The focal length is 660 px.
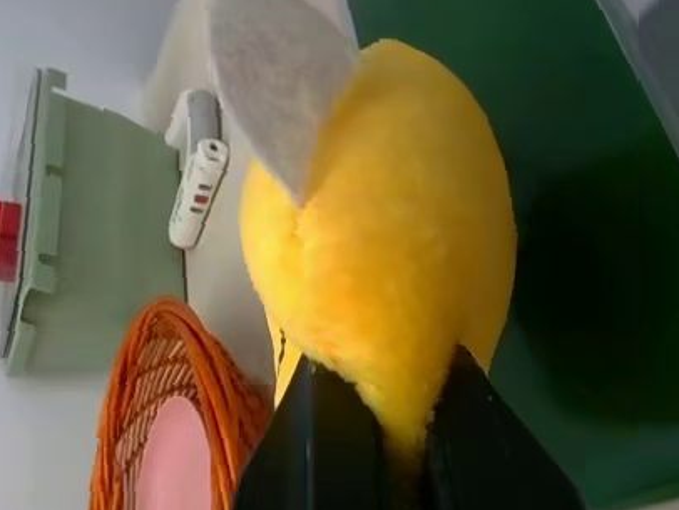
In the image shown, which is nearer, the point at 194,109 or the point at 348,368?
the point at 348,368

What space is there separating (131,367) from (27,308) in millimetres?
100

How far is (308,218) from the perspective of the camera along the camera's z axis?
74mm

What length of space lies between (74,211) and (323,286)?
520 mm

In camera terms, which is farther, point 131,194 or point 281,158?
point 131,194

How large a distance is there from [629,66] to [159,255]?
1.583 feet

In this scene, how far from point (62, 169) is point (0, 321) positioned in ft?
0.47

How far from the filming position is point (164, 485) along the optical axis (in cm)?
45.1

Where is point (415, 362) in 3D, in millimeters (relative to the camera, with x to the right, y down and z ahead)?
(8, 11, 69)

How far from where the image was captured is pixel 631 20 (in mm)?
136

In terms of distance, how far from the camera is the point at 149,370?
1.526ft

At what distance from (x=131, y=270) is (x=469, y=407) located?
51.2 cm

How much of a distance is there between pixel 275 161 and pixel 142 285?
0.49m

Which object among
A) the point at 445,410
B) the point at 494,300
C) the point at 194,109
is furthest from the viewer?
the point at 194,109

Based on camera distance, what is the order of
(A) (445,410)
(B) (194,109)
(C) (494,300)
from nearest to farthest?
1. (A) (445,410)
2. (C) (494,300)
3. (B) (194,109)

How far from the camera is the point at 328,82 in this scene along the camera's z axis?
86mm

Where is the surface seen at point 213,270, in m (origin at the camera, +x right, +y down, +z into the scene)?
(-0.101, 0.013, 0.523)

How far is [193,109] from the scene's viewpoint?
55.0cm

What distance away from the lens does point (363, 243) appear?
0.07 meters

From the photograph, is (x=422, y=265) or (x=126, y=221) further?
(x=126, y=221)

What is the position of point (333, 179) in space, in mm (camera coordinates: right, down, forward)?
(-1, -8, 76)

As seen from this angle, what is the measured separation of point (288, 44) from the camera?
8.6 centimetres

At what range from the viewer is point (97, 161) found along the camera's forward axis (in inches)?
22.81
